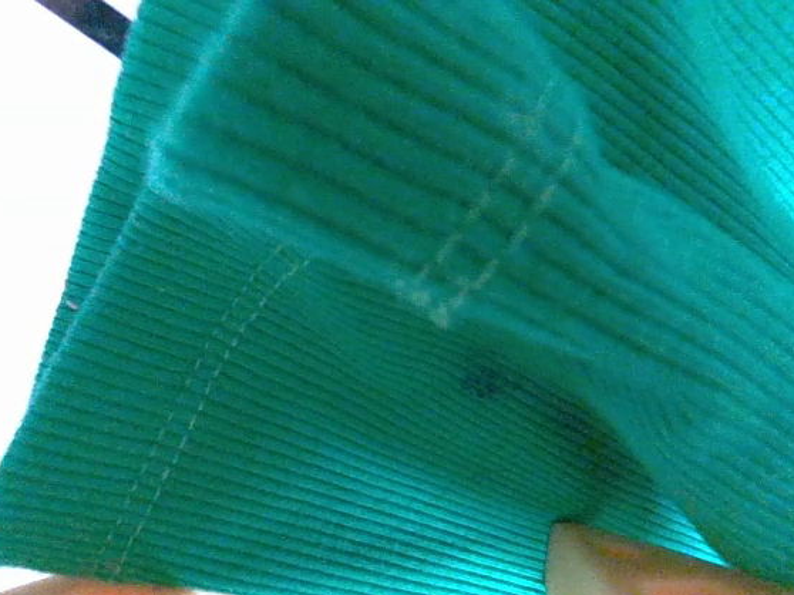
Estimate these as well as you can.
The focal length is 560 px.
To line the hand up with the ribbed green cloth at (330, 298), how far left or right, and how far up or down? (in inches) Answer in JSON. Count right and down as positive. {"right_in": -0.3, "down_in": -1.8}
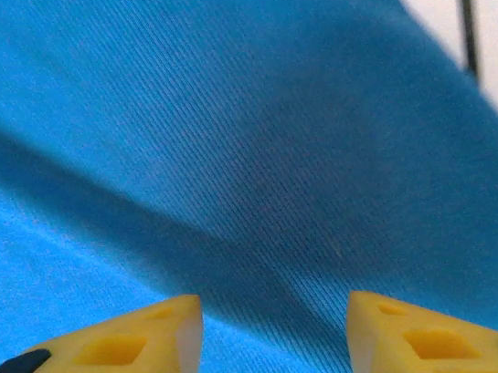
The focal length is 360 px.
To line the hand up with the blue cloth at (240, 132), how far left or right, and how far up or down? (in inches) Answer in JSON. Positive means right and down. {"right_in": -0.4, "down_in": -1.4}
